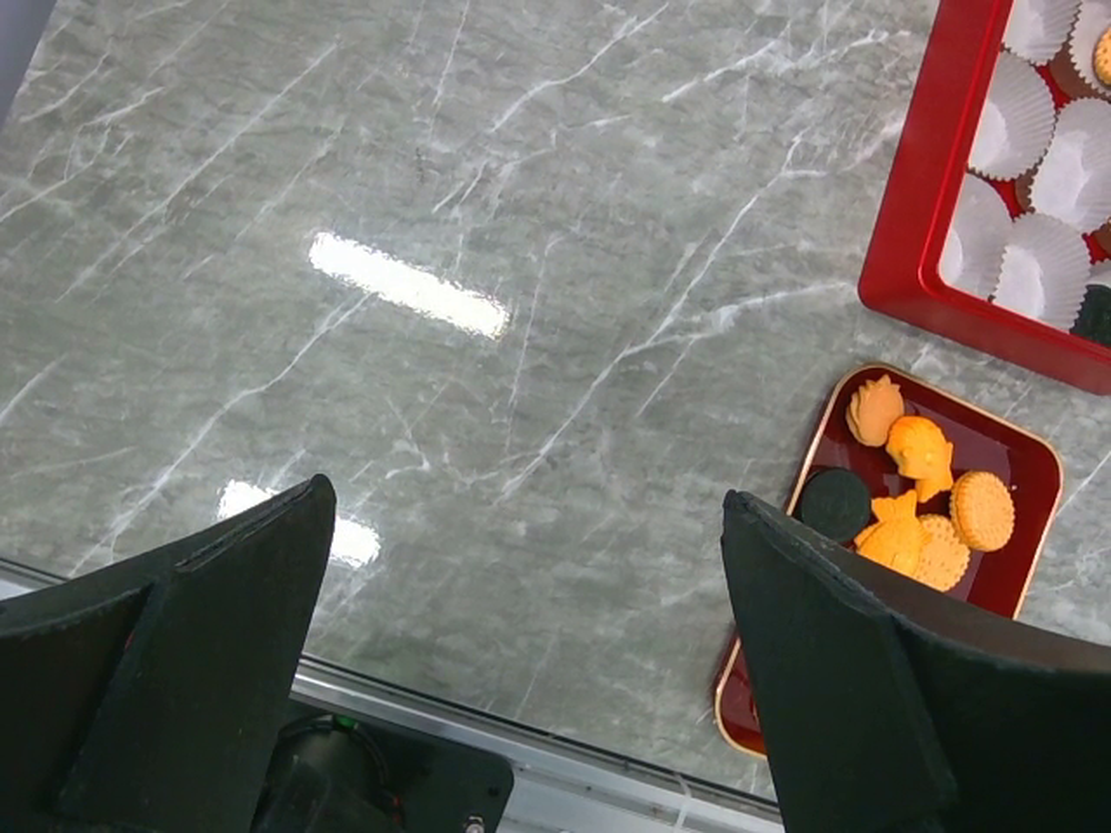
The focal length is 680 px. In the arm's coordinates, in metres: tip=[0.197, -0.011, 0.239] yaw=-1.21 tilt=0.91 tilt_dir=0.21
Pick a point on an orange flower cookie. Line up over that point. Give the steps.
Orange flower cookie: at (877, 403)
Where the gripper would land: (466, 457)
Offset right in the image: about 0.236 m
Offset up in the image: about 0.035 m
Image right, in the arm's axes = (cos(yaw), sin(yaw)) = (cos(-1.21), sin(-1.21)) = (0.353, -0.936)
Image up, in the arm's axes = (-sin(yaw), cos(yaw)) = (0.936, 0.353)
Move = offset right * image right + offset up * image up = 0.236 * (0.353, -0.936) + 0.035 * (0.936, 0.353) = (0.116, -0.209) m
New position = tip + move = (0.197, -0.011) + (0.116, -0.209) = (0.313, -0.220) m
Length of the move = sqrt(0.116^2 + (-0.209)^2) = 0.239 m
Lined up already (within 0.02 m)? 0.239 >= 0.02, so no
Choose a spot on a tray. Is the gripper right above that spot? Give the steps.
Tray: at (990, 443)
Where the gripper would land: (466, 457)
Offset right in the image: about 0.327 m
Offset up in the image: about 0.012 m
Image right, in the arm's axes = (cos(yaw), sin(yaw)) = (cos(-1.21), sin(-1.21)) = (0.353, -0.936)
Image up, in the arm's axes = (-sin(yaw), cos(yaw)) = (0.936, 0.353)
Move = offset right * image right + offset up * image up = 0.327 * (0.353, -0.936) + 0.012 * (0.936, 0.353) = (0.127, -0.302) m
New position = tip + move = (0.197, -0.011) + (0.127, -0.302) = (0.324, -0.313) m
Length of the move = sqrt(0.127^2 + (-0.302)^2) = 0.328 m
Lined up (within 0.02 m)? 0.328 >= 0.02, so no
